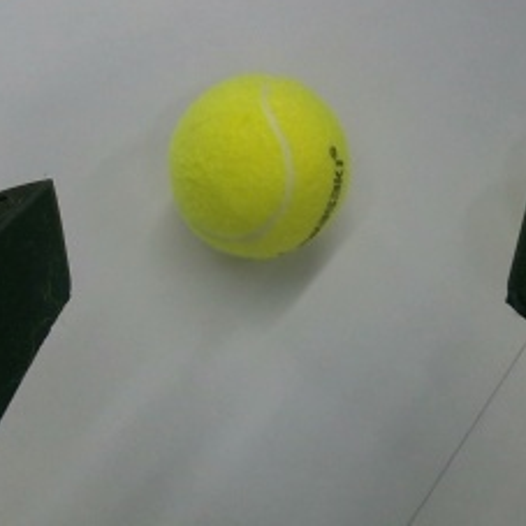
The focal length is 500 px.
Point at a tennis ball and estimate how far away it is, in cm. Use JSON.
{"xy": [258, 158], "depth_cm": 15.6}
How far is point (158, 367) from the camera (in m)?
0.188
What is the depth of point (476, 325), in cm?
20.7
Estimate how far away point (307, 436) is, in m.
0.184
